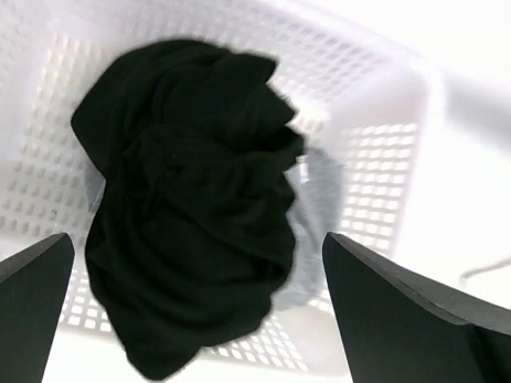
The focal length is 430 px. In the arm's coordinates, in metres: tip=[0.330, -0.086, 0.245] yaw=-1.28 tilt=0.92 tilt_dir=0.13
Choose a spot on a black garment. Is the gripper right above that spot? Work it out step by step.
Black garment: at (189, 197)
Spot straight below the gripper: (166, 227)
Error right in the image ≈ 0.011 m
Error up in the image ≈ 0.016 m
Image right, in the arm's axes = (cos(yaw), sin(yaw)) = (cos(-1.28), sin(-1.28)) = (0.287, -0.958)
Image up, in the arm's axes = (-sin(yaw), cos(yaw)) = (0.958, 0.287)
Move = error right × image right + error up × image up = 0.011 × (0.287, -0.958) + 0.016 × (0.958, 0.287) = (0.018, -0.006) m
Target = tip + move = (0.330, -0.086) + (0.018, -0.006) = (0.348, -0.092) m
Length of the move = √(0.018² + (-0.006)²) = 0.019 m
Lined up (within 0.02 m)? 0.019 < 0.02, so yes
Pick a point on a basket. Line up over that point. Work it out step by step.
Basket: at (375, 141)
Spot straight below the gripper: (166, 227)
Error right in the image ≈ 0.187 m
Error up in the image ≈ 0.063 m
Image right, in the arm's axes = (cos(yaw), sin(yaw)) = (cos(-1.28), sin(-1.28)) = (0.287, -0.958)
Image up, in the arm's axes = (-sin(yaw), cos(yaw)) = (0.958, 0.287)
Move = error right × image right + error up × image up = 0.187 × (0.287, -0.958) + 0.063 × (0.958, 0.287) = (0.114, -0.161) m
Target = tip + move = (0.330, -0.086) + (0.114, -0.161) = (0.444, -0.247) m
Length of the move = √(0.114² + (-0.161)²) = 0.197 m
Lined up before the move (within 0.02 m)? 0.197 ≥ 0.02, so no
